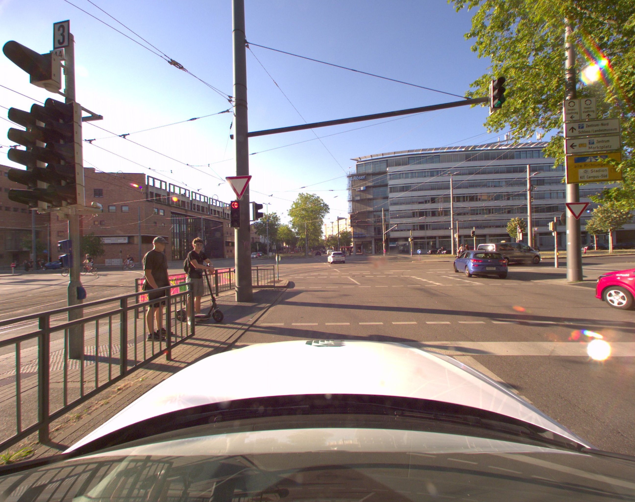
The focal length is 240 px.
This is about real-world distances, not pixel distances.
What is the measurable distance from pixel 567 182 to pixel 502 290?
5935 mm

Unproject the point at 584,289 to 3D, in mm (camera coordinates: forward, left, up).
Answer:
(8502, -9413, -1410)

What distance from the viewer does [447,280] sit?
11733 millimetres

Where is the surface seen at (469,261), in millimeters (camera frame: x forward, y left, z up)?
(12687, -7892, -609)

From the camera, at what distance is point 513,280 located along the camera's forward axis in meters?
11.5

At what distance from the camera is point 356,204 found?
211ft

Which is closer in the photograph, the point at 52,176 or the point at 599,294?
the point at 52,176

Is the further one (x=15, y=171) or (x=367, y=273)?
(x=367, y=273)

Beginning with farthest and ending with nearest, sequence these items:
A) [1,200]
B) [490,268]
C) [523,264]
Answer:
1. [1,200]
2. [523,264]
3. [490,268]

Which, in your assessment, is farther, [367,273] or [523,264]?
[523,264]

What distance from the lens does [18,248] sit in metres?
51.9

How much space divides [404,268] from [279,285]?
11.5 meters

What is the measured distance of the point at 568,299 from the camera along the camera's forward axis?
7.07 m

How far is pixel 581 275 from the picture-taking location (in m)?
11.4

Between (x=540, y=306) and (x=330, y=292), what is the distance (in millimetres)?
6011

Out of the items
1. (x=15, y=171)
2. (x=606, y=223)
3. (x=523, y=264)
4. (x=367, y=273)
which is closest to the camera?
(x=15, y=171)

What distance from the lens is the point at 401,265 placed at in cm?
2132

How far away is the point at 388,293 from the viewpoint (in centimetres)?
839

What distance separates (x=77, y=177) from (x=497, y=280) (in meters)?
14.6

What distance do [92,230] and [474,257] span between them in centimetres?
7014

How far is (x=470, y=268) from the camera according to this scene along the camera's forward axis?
12.5 metres

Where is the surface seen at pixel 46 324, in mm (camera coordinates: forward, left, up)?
(5844, 6785, -1820)

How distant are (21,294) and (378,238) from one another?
63.5 metres
